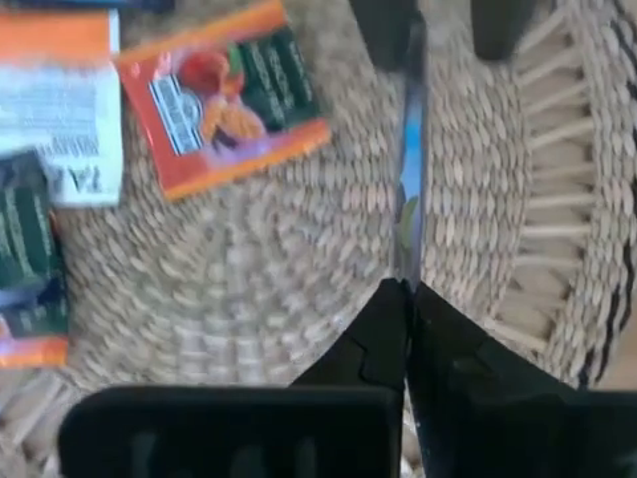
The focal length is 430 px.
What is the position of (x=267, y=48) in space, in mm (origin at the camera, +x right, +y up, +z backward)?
(-22, 83, -189)

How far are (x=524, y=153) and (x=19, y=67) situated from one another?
22.2 centimetres

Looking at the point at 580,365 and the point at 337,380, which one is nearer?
the point at 337,380

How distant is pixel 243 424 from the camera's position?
0.035 m

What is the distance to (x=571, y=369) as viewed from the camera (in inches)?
7.58

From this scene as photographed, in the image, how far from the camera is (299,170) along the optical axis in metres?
0.195

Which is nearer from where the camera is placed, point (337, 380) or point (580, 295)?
point (337, 380)

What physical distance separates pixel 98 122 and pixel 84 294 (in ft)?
0.241

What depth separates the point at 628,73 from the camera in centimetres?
19.3

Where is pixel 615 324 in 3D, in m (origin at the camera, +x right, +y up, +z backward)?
(0.141, -0.041, -0.192)

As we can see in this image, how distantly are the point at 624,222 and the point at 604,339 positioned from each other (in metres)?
0.056

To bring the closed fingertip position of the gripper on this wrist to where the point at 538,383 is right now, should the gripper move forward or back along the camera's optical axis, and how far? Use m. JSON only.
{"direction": "back", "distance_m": 0.049}

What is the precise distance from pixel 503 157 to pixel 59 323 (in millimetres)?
208

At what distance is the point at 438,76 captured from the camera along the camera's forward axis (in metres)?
0.194

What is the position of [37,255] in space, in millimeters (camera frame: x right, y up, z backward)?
(-114, -7, -186)

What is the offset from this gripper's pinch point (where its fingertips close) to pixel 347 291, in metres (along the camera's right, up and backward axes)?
(-0.007, -0.006, -0.087)

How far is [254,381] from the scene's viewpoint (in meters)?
0.195

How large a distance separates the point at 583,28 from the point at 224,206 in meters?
0.188

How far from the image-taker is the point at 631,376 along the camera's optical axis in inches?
7.82

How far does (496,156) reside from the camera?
194mm

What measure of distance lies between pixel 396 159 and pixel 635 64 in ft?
0.414

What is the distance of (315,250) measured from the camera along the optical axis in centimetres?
19.5

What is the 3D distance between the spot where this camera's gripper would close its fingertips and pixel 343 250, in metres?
0.088

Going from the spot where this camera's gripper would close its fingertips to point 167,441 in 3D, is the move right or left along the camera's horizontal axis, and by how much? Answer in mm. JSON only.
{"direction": "left", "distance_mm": 32}

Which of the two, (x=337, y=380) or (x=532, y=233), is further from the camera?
(x=532, y=233)
